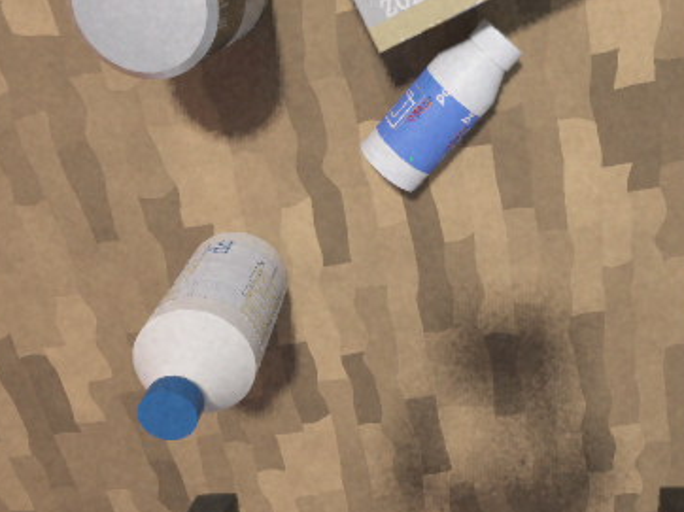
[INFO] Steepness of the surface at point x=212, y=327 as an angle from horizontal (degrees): 56°
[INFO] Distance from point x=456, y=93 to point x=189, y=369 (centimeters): 21 centimeters
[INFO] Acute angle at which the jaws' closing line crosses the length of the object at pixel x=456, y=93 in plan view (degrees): 47°
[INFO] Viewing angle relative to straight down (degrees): 26°
